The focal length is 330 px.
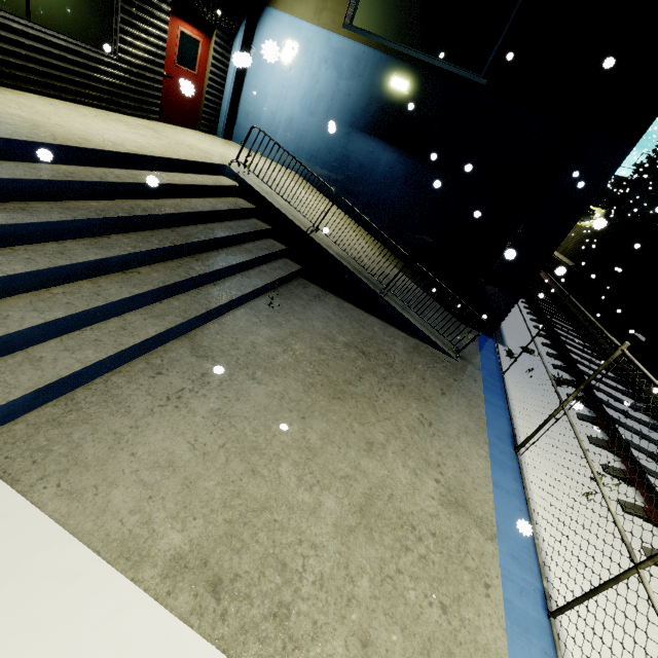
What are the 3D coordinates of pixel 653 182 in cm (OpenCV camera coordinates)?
(2950, -1332, 2992)

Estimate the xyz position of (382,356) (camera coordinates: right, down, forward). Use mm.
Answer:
(984, 497, 5996)

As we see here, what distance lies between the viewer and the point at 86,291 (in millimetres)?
3707

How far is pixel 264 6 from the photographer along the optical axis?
9000mm

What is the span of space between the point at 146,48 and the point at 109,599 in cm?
977

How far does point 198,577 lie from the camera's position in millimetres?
2377

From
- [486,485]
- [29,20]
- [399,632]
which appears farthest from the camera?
[29,20]

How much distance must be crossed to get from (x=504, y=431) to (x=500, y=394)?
3.98 feet

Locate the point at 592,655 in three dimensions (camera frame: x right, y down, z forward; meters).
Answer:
(2.40, 2.97, 2.99)

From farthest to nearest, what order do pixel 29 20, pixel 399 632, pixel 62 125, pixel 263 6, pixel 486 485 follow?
pixel 263 6, pixel 29 20, pixel 62 125, pixel 486 485, pixel 399 632

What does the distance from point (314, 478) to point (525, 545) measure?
2555 millimetres

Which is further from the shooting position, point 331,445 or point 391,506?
point 331,445

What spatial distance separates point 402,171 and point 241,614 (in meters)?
9.82

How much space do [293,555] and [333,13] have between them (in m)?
11.6

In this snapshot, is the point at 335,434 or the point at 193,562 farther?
the point at 335,434

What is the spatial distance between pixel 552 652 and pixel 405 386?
3.27 metres

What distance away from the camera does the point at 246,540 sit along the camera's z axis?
2689 mm

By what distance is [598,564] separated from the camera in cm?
389

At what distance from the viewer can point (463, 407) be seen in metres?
5.59

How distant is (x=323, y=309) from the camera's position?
6.62m

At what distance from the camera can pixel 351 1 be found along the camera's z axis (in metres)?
8.33

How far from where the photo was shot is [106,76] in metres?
6.82

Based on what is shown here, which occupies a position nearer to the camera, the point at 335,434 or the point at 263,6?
the point at 335,434
